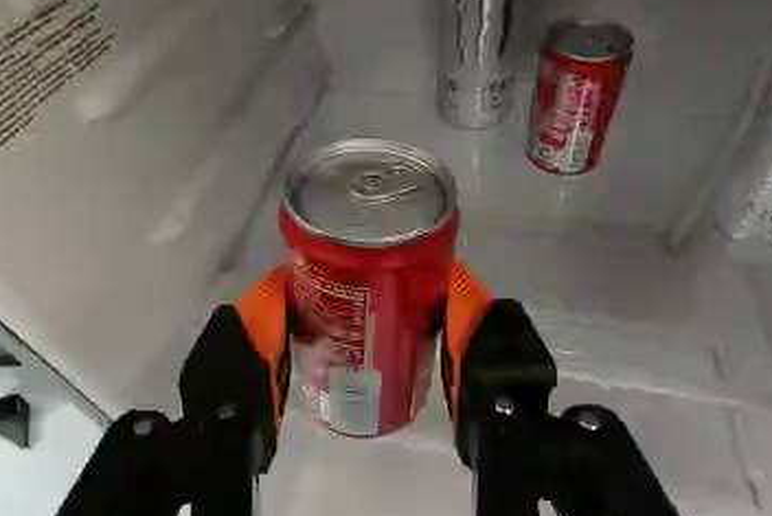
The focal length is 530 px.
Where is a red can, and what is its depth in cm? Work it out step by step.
Location: (588, 55)
Edges: (550, 169), (596, 22)
Apparent span = sqrt((596 - 550)^2 + (169 - 22)^2) = 154 px
True span: about 10.5 cm
Depth = focal length * true span / apparent span = 530 * 10.5 / 154 = 36.1 cm
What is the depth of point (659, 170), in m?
0.496
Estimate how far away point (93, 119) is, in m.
0.228
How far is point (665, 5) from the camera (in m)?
0.398
